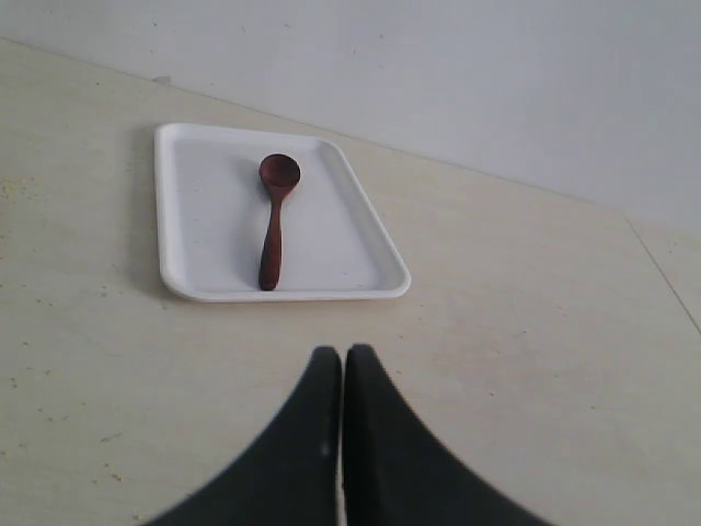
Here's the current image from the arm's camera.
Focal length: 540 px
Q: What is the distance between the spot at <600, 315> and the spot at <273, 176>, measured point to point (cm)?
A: 33.2 cm.
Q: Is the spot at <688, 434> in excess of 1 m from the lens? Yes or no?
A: No.
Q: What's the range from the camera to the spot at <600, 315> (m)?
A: 0.502 m.
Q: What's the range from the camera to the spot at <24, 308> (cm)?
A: 33.7 cm.
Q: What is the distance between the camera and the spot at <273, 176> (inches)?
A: 20.4 in.
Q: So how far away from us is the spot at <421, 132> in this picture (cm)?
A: 66.2 cm.
